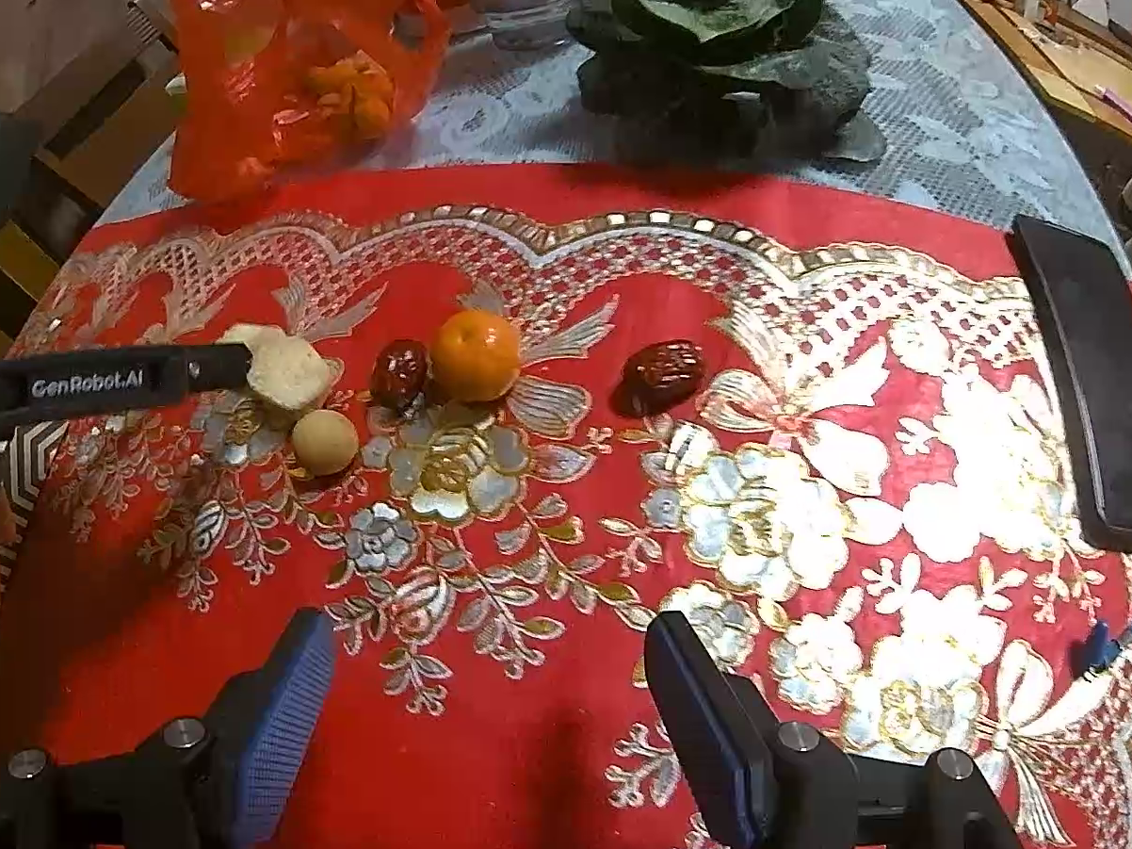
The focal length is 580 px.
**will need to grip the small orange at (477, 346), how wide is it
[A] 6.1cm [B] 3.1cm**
[B] 3.1cm

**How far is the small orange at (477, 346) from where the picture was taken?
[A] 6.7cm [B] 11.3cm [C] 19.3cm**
[C] 19.3cm

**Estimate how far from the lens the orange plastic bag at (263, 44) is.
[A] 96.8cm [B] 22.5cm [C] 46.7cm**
[B] 22.5cm

